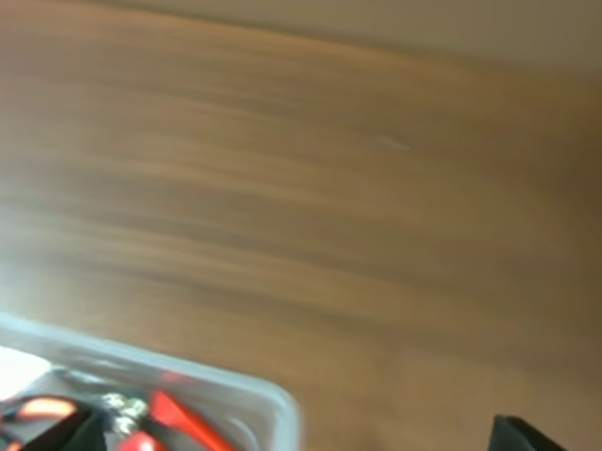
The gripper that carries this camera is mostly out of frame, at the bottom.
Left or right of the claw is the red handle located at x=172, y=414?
Left.

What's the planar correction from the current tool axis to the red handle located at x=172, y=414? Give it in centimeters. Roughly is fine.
9 cm to the left; 22 cm down.

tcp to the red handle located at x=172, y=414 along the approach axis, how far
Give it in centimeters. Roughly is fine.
24 cm.

